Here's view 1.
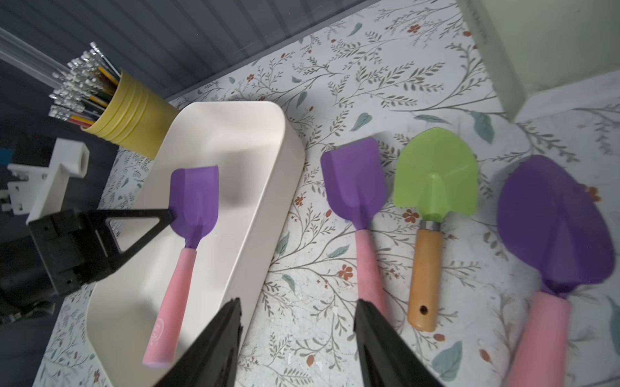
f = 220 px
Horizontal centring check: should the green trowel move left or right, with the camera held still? Left.
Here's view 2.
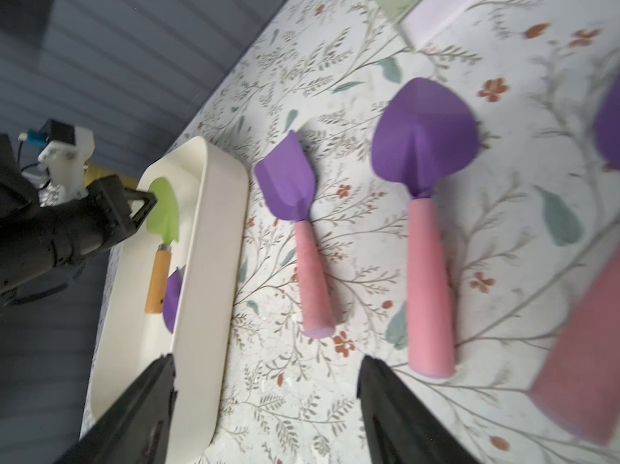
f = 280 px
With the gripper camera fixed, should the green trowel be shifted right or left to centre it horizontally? Right.
